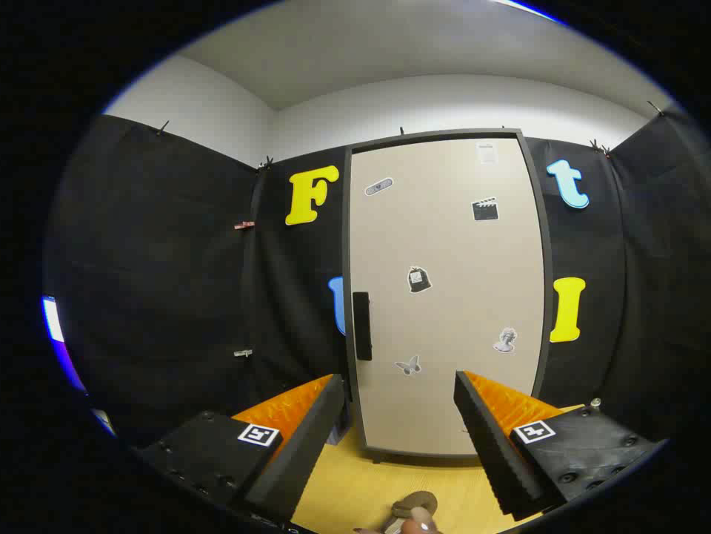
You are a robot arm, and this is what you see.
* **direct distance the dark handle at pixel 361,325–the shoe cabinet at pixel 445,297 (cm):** 17.2
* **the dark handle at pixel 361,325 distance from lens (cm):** 45.9
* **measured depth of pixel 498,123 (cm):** 86.3
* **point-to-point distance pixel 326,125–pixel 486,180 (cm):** 125.3
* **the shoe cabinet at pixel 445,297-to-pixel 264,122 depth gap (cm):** 96.0
